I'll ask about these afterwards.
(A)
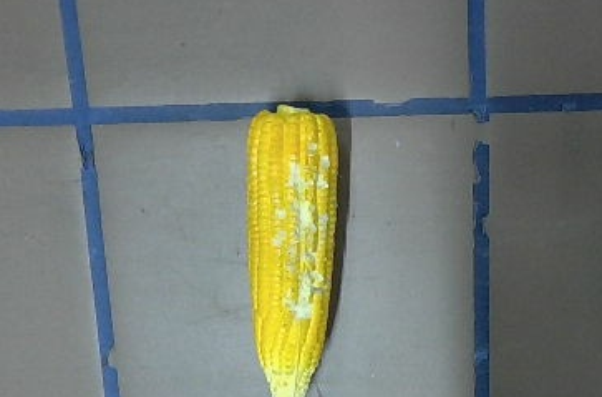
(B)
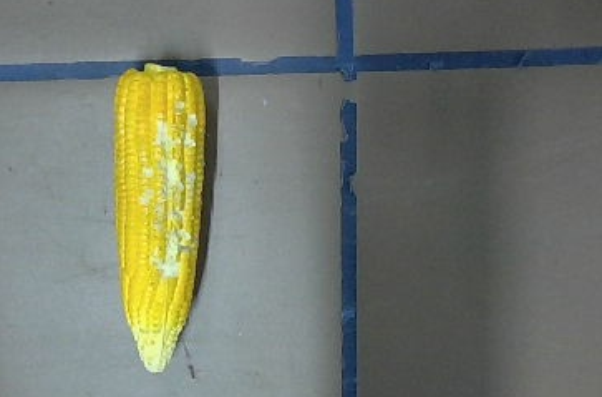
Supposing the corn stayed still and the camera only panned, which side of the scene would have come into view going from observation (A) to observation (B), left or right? Right.
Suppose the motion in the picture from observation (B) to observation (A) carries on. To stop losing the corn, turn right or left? Right.
